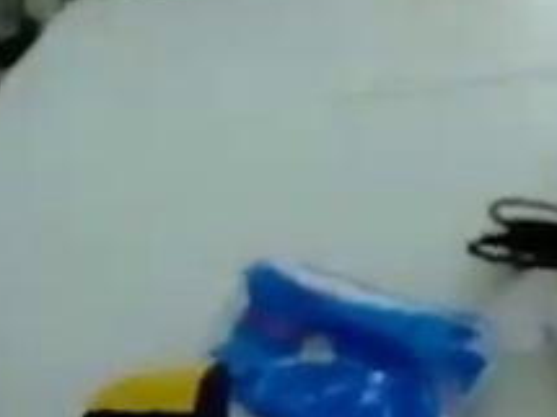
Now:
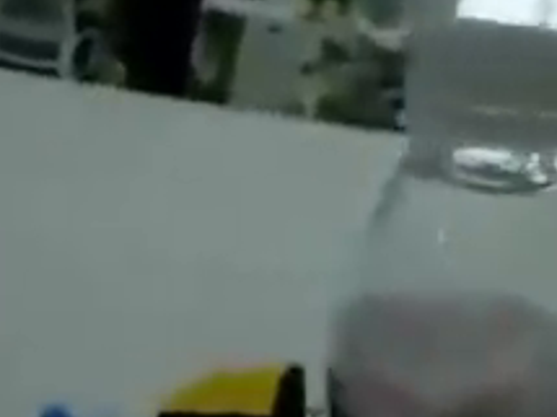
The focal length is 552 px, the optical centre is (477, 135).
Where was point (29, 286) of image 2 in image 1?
[186, 164]
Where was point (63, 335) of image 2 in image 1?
[239, 200]
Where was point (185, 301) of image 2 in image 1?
[362, 135]
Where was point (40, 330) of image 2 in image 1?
[210, 202]
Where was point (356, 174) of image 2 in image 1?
out of view
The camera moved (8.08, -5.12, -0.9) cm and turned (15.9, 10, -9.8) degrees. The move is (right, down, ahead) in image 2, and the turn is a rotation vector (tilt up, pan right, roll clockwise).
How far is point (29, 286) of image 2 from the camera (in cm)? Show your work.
Same point in image 1: (186, 164)
Lens distortion: too large to triangulate
Depth by eye ≈ 35.0 cm
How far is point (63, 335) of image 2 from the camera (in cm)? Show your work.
Same point in image 1: (239, 200)
Lens distortion: too large to triangulate
Depth by eye ≈ 32.3 cm
